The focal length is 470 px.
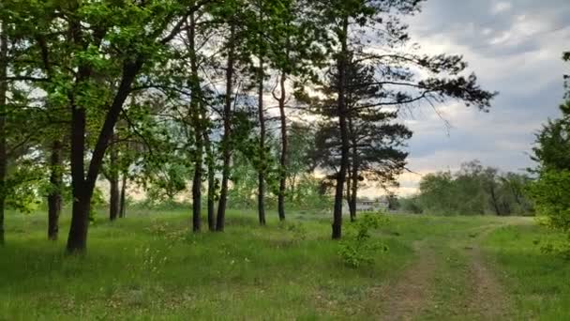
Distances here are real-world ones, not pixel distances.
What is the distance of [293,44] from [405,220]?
30.7 m

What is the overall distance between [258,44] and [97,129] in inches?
329

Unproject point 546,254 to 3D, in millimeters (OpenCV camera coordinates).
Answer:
(10463, 3776, 18734)

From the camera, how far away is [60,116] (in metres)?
15.4

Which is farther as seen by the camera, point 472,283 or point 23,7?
point 472,283

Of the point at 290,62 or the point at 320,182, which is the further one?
the point at 320,182

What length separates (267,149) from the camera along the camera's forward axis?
14.0 metres

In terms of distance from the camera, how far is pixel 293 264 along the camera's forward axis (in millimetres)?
14789

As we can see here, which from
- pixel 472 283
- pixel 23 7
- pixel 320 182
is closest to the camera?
pixel 23 7

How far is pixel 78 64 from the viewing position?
1041 cm

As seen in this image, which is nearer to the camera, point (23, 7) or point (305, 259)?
point (23, 7)

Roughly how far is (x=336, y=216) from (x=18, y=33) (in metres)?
14.4

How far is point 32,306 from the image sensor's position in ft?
27.4

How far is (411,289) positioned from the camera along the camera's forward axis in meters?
12.0

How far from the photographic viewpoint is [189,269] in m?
12.9

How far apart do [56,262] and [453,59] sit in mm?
15195

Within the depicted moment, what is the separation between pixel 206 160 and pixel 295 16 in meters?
5.13

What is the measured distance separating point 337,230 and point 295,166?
25.1m

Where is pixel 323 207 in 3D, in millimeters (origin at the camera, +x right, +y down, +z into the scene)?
(5025, 6114, 60375)

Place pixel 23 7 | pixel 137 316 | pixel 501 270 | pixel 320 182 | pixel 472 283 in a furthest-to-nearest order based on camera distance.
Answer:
pixel 320 182
pixel 501 270
pixel 472 283
pixel 23 7
pixel 137 316

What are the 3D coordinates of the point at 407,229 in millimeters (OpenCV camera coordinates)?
(8653, 4873, 33062)

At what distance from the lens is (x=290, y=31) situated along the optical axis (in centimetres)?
1292

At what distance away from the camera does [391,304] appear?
10141mm
